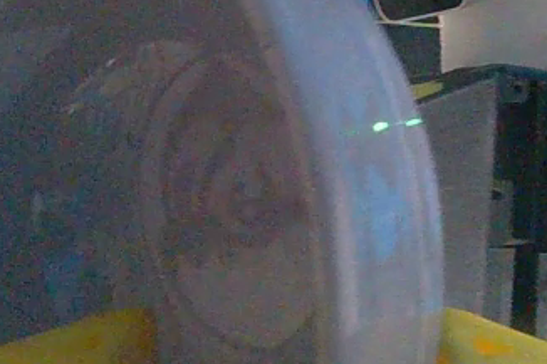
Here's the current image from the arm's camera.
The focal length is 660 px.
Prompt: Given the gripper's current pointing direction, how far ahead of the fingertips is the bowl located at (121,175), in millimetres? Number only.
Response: 39

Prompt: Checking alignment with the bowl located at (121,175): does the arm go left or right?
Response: left

